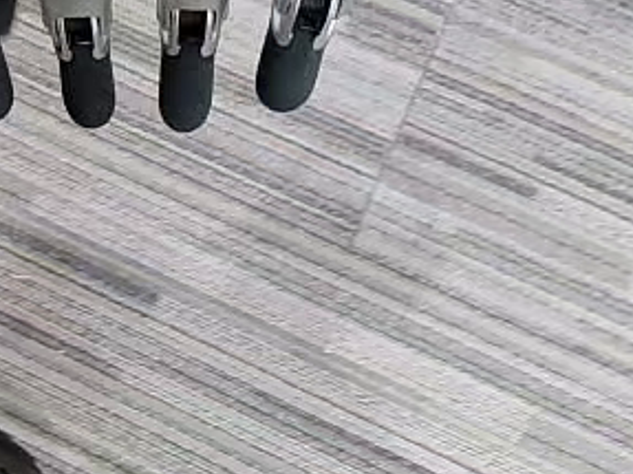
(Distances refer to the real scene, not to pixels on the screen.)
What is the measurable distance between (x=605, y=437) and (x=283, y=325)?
263 millimetres

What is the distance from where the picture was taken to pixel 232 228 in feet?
1.89

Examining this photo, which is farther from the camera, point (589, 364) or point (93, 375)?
point (589, 364)

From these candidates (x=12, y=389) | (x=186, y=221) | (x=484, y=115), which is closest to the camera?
(x=12, y=389)

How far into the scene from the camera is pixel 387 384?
0.57m

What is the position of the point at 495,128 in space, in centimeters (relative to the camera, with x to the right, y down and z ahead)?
(14.5, -9.1, 66.9)

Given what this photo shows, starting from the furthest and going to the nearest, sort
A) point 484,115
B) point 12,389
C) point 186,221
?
1. point 484,115
2. point 186,221
3. point 12,389

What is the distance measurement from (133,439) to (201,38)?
41.5 cm

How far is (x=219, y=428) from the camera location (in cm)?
52.6

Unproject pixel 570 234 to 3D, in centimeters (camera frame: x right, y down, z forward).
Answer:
(20.1, 0.0, 65.6)

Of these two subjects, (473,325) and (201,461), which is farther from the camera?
(473,325)

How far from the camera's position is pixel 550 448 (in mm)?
598

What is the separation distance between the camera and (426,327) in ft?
1.96

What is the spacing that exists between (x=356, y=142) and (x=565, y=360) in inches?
9.49

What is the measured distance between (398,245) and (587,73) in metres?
0.24

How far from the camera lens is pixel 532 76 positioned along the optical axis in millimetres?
695

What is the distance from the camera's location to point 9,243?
1.703 ft

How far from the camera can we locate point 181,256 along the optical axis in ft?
1.82

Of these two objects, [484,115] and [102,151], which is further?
[484,115]

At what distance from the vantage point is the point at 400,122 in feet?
2.12

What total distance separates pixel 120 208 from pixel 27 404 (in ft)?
0.57

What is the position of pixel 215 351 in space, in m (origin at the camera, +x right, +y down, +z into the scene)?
(-0.078, 0.090, 0.541)

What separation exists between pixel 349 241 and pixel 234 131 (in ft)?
0.44
